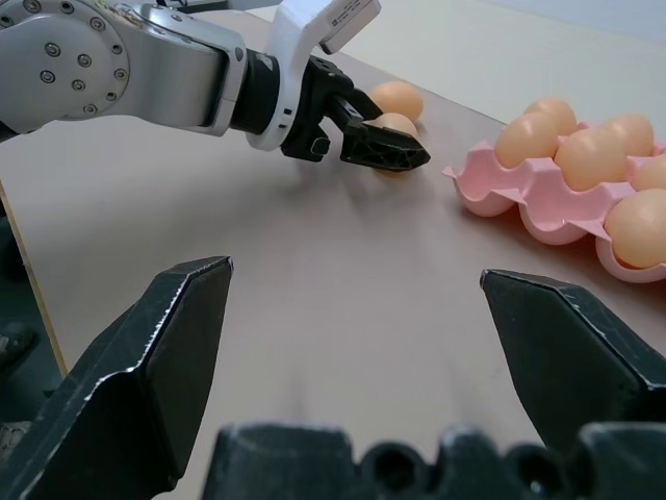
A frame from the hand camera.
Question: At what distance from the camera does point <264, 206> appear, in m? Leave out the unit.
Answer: 0.283

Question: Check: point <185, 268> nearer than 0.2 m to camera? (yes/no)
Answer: Yes

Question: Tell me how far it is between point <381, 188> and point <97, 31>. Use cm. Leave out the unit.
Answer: 19.4

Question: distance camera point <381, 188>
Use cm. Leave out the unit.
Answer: 30.2

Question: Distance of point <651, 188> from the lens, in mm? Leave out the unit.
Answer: 230

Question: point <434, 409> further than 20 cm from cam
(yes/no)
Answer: No

